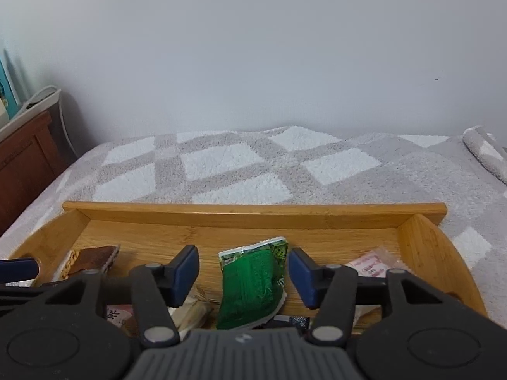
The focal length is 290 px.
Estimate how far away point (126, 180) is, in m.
0.361
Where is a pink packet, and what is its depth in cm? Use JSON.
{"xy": [372, 264], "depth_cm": 16.2}
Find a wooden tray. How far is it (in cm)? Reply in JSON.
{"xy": [248, 210], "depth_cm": 22.9}
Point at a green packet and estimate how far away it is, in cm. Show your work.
Position in the image: (252, 284)
Endpoints: (222, 281), (284, 284)
Span in pixels = sqrt((284 - 222)^2 + (284 - 281)^2) = 62 px
Physical span: about 3.9 cm
Depth = focal length * physical span / span in pixels = 290 * 3.9 / 62 = 18.2 cm
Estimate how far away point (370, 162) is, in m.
0.316
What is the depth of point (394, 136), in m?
0.375
